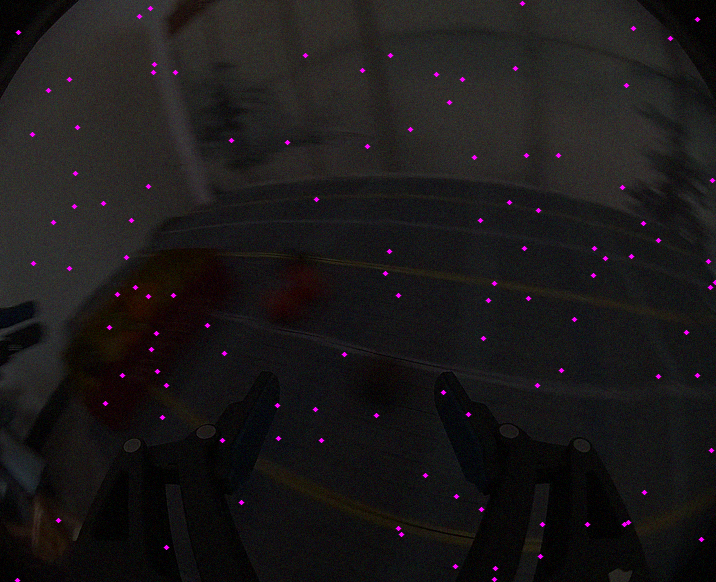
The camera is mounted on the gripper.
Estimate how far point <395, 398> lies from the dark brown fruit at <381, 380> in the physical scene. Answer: It's about 18 mm.
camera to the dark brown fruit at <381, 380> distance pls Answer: 190 mm, roughly.
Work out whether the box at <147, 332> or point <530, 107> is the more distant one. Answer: Farther: point <530, 107>
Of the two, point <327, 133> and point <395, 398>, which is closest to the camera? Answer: That would be point <395, 398>.
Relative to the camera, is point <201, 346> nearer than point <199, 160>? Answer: yep
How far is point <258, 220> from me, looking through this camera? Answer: 479 mm.
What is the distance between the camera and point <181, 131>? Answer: Around 1331 mm.
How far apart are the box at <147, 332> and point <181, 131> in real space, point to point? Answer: approx 1944 mm
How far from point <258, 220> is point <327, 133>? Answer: That's roughly 816 mm.
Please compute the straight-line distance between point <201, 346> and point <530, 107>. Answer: Around 945 mm, point to point.
